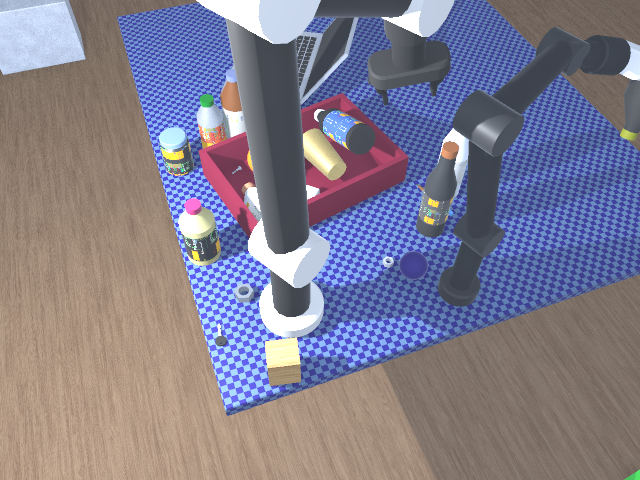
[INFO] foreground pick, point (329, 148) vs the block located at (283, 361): the block located at (283, 361)
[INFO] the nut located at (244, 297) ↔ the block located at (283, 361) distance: 0.6 feet
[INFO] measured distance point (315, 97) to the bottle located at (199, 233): 1.9 feet
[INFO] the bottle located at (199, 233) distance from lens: 3.5 feet
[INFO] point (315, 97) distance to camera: 4.9 feet
